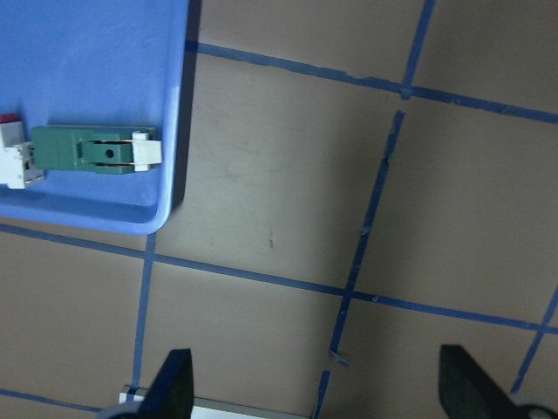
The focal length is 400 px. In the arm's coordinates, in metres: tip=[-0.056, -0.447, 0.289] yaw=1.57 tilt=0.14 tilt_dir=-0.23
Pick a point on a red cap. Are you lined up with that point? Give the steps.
Red cap: at (6, 118)
Where the gripper would land: (302, 195)
Gap right in the image ≈ -0.309 m
Gap up in the image ≈ 0.090 m
Image right, in the arm's axes = (cos(yaw), sin(yaw)) = (cos(1.57), sin(1.57)) = (0.001, 1.000)
Image up, in the arm's axes = (-sin(yaw), cos(yaw)) = (-1.000, 0.001)
Move = gap right · image right + gap up · image up = -0.309 · (0.001, 1.000) + 0.090 · (-1.000, 0.001) = (-0.090, -0.309) m
Target = tip + move = (-0.056, -0.447) + (-0.090, -0.309) = (-0.146, -0.756) m
Length of the move = √((-0.090)² + (-0.309)²) = 0.322 m
Lined up (within 0.02 m)? 0.322 ≥ 0.02, so no
